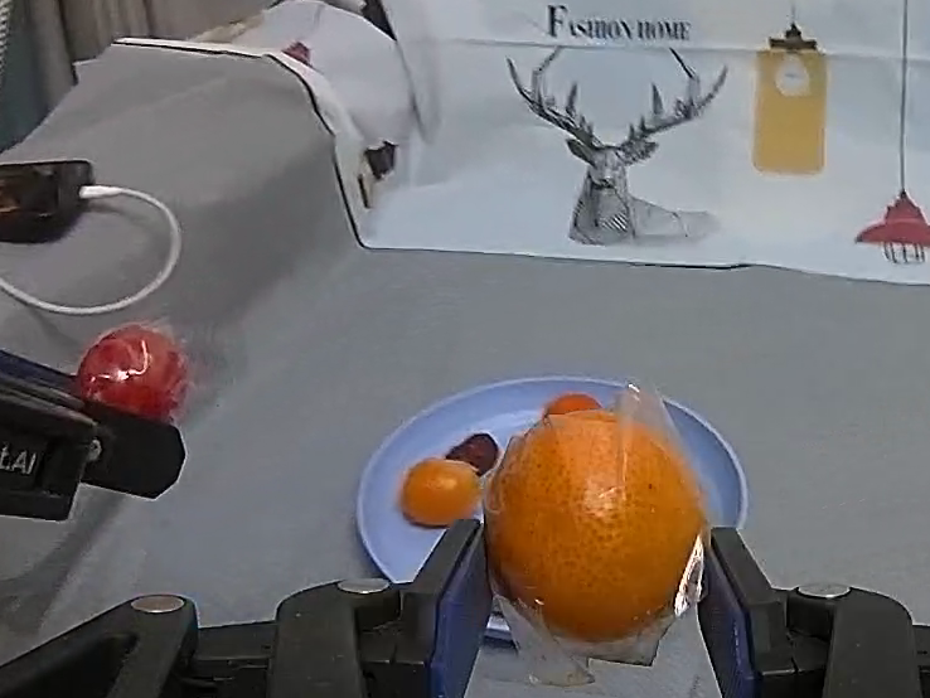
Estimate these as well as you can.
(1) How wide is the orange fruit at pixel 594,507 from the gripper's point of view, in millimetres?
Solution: Close to 31 mm.
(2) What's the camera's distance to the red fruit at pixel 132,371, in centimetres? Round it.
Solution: I'd estimate 21 cm.
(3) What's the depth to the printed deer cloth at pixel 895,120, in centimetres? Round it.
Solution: 77 cm from the camera.
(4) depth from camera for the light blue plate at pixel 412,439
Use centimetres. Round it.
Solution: It's roughly 52 cm from the lens.
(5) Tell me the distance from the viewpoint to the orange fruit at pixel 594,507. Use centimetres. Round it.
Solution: Around 13 cm.
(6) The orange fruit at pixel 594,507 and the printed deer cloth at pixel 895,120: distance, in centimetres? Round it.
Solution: About 72 cm apart.
